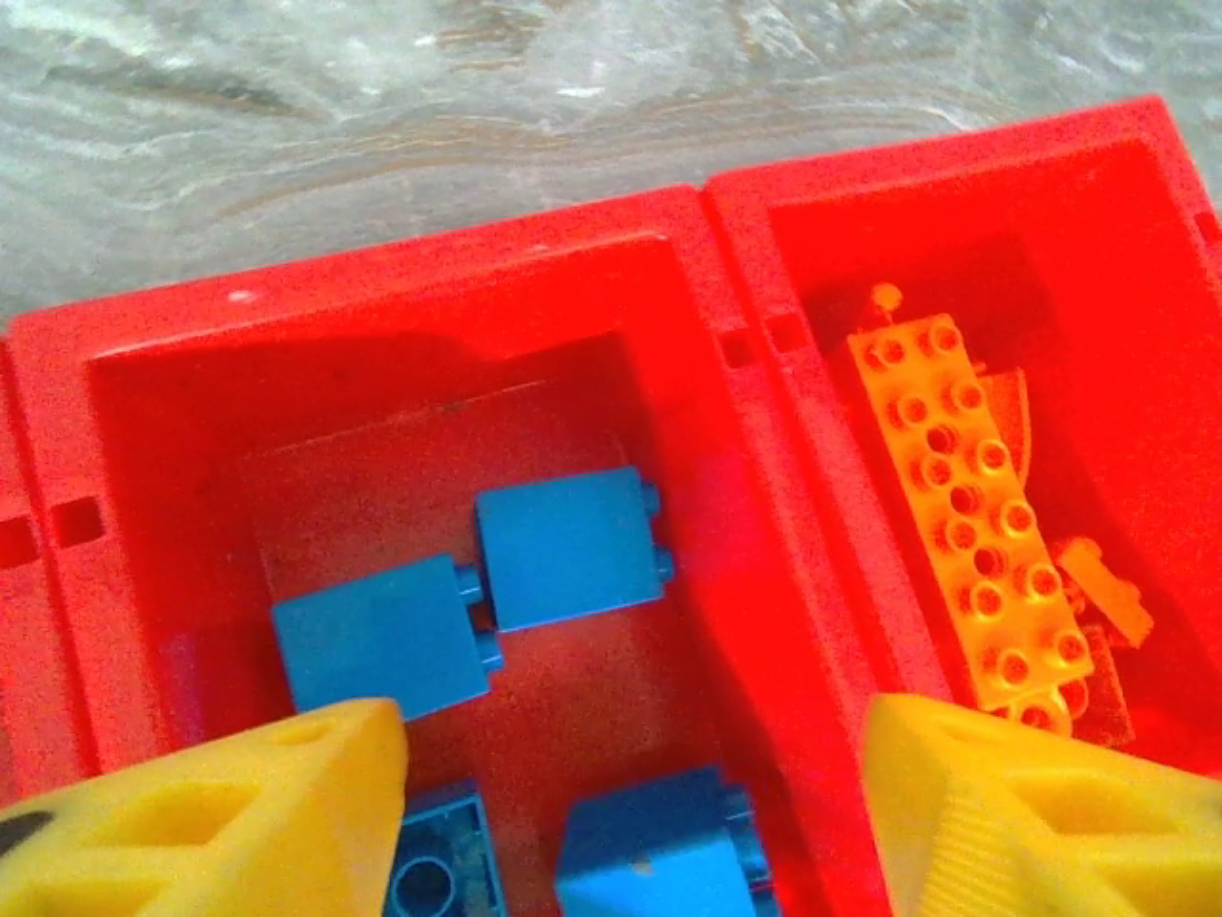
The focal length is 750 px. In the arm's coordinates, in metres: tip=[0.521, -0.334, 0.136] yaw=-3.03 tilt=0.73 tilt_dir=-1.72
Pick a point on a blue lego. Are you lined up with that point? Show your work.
Blue lego: at (569, 553)
Where the gripper would land if lowered vertically: (540, 695)
Error right in the image ≈ 0.002 m
Error up in the image ≈ 0.033 m
Image right, in the arm's axes = (cos(yaw), sin(yaw)) = (cos(-3.03), sin(-3.03)) = (-0.994, -0.111)
Image up, in the arm's axes = (-sin(yaw), cos(yaw)) = (0.111, -0.994)
Move = error right * image right + error up * image up = 0.002 * (-0.994, -0.111) + 0.033 * (0.111, -0.994) = (0.002, -0.033) m
New position = tip + move = (0.521, -0.334) + (0.002, -0.033) = (0.523, -0.367) m
Length of the move = sqrt(0.002^2 + (-0.033)^2) = 0.033 m
Lined up (within 0.02 m)? 0.033 >= 0.02, so no
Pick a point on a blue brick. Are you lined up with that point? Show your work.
Blue brick: at (663, 849)
Where the gripper would land if lowered vertically: (540, 695)
Error right in the image ≈ 0.022 m
Error up in the image ≈ -0.029 m
Image right, in the arm's axes = (cos(yaw), sin(yaw)) = (cos(-3.03), sin(-3.03)) = (-0.994, -0.111)
Image up, in the arm's axes = (-sin(yaw), cos(yaw)) = (0.111, -0.994)
Move = error right * image right + error up * image up = 0.022 * (-0.994, -0.111) + (-0.029) * (0.111, -0.994) = (-0.025, 0.026) m
New position = tip + move = (0.521, -0.334) + (-0.025, 0.026) = (0.496, -0.308) m
Length of the move = sqrt((-0.025)^2 + 0.026^2) = 0.036 m
Lined up (within 0.02 m)? 0.036 >= 0.02, so no
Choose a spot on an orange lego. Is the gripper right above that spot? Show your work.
Orange lego: at (999, 581)
Where the gripper would land if lowered vertically: (540, 695)
Error right in the image ≈ 0.105 m
Error up in the image ≈ 0.028 m
Image right, in the arm's axes = (cos(yaw), sin(yaw)) = (cos(-3.03), sin(-3.03)) = (-0.994, -0.111)
Image up, in the arm's axes = (-sin(yaw), cos(yaw)) = (0.111, -0.994)
Move = error right * image right + error up * image up = 0.105 * (-0.994, -0.111) + 0.028 * (0.111, -0.994) = (-0.101, -0.039) m
New position = tip + move = (0.521, -0.334) + (-0.101, -0.039) = (0.420, -0.373) m
Length of the move = sqrt((-0.101)^2 + (-0.039)^2) = 0.108 m
Lined up (within 0.02 m)? 0.108 >= 0.02, so no
